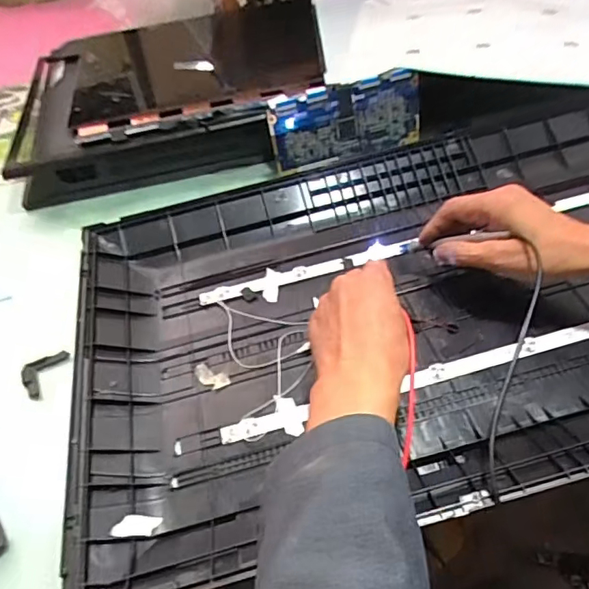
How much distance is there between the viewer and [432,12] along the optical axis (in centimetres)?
86.4

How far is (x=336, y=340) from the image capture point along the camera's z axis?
1.272ft

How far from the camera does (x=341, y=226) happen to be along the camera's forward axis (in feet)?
1.961

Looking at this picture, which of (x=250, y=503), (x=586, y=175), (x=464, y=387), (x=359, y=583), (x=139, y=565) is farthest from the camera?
(x=586, y=175)

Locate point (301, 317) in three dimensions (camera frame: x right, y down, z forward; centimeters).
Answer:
(0.7, 2.3, 53.1)

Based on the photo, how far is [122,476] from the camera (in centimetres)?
42.5

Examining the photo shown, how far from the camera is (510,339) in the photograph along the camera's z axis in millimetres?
470

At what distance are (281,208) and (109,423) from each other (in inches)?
11.98

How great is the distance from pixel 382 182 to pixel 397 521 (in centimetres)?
43.3

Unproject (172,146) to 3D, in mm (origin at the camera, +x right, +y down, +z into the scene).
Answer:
(-160, -195, 692)

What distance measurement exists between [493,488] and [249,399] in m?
0.211

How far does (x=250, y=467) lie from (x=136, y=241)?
30.2cm

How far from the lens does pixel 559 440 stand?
39.6 cm

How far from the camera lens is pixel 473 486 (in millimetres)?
375

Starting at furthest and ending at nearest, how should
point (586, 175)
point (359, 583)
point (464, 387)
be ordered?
point (586, 175), point (464, 387), point (359, 583)

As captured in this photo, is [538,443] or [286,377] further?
[286,377]

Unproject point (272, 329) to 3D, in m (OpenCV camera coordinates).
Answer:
(-0.022, 0.035, 0.523)

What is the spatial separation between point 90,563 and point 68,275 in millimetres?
415

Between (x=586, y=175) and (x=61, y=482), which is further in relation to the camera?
(x=586, y=175)

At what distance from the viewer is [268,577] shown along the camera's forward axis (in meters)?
0.263

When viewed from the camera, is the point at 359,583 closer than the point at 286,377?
Yes

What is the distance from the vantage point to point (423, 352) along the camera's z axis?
0.481m

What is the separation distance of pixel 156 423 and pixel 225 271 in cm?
18.9
